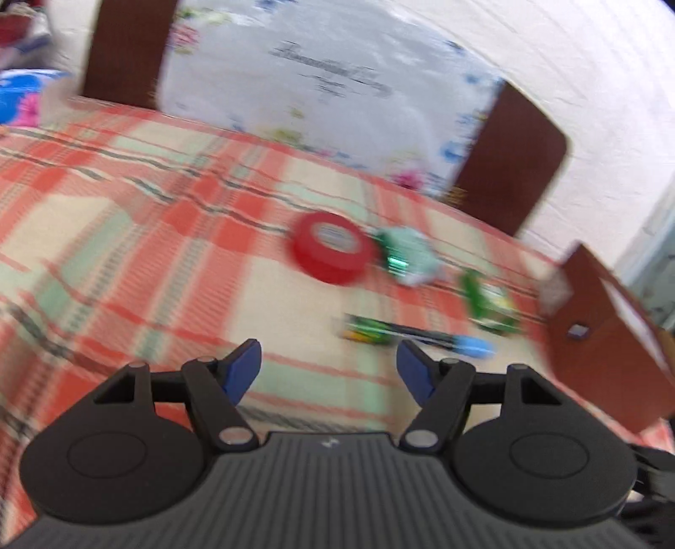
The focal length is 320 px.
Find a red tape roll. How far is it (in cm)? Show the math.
Pixel: (329, 246)
Endpoints: (294, 226), (365, 269)
Size in pixels = √((365 - 294)² + (269 - 226)²) = 83 px
True size ≈ 6.5 cm
Depth = focal length · true size / size in pixels = 320 · 6.5 / 83 = 25.1 cm
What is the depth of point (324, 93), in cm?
38.0
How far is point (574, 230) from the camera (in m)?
0.562
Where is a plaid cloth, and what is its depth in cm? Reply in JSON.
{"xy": [144, 225], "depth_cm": 19.9}
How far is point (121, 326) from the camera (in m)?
0.144
